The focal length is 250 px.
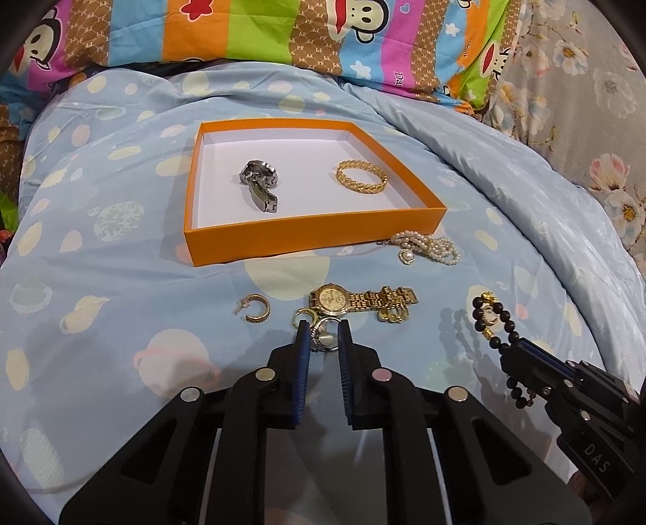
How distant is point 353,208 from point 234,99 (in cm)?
31.1

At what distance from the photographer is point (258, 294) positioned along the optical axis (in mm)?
143

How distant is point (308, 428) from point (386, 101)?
59.2cm

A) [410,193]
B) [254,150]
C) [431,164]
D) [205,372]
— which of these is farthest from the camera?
[431,164]

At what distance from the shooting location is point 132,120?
0.303 metres

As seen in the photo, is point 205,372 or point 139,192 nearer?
point 205,372

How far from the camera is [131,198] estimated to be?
0.575ft

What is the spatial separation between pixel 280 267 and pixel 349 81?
627mm

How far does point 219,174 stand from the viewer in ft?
0.721

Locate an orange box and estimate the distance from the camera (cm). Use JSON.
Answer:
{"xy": [306, 236], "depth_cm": 16.2}

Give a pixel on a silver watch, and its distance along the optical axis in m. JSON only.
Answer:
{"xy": [263, 181], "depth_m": 0.206}

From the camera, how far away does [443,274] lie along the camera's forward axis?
0.614 feet

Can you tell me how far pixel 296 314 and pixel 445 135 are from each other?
0.457 m

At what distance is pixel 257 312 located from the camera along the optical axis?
13.7 centimetres

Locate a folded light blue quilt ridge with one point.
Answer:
(544,201)

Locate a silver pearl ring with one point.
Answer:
(325, 340)

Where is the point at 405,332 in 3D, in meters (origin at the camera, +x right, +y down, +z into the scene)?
(0.052, 0.044, 0.147)

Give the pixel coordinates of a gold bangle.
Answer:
[361, 176]

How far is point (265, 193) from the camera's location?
0.653 ft

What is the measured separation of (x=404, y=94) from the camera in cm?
61.2

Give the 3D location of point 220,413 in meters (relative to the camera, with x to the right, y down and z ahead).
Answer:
(-0.033, 0.049, 0.065)

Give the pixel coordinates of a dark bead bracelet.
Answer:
[490,318]

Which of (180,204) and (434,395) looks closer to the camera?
(434,395)
